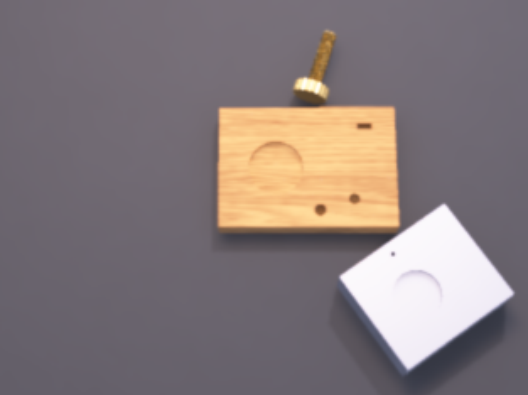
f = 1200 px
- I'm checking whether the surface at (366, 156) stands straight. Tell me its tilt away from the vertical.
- 90 deg
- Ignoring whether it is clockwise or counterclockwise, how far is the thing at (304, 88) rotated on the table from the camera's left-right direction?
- 72 deg
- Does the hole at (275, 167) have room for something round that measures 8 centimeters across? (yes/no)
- No
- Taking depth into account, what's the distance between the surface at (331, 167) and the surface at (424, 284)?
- 12 centimeters
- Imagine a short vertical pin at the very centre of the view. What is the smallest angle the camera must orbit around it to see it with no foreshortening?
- 74 deg
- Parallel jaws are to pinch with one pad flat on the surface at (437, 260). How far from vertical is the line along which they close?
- 0 deg
